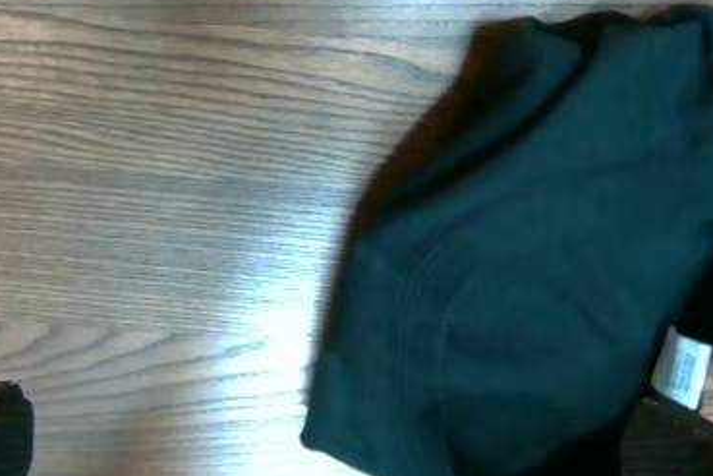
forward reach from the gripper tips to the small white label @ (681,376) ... 17cm.
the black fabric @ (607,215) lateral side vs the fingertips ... Right.
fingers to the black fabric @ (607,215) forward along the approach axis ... 19cm.
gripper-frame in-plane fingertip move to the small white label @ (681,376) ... 18cm right, 15cm down.
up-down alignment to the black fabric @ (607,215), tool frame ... 6cm down.
